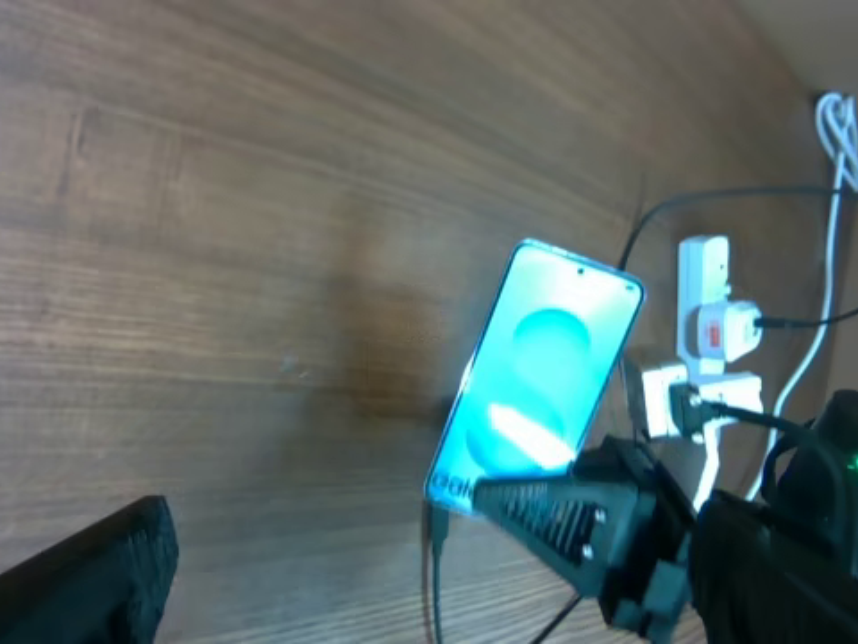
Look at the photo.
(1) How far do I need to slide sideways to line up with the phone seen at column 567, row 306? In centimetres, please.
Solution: 6 cm to the right
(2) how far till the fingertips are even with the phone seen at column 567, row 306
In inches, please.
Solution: 7 in
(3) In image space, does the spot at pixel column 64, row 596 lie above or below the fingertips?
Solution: below
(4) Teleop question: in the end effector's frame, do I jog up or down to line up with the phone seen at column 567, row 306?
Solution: down
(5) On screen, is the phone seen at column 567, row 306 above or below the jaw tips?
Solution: above
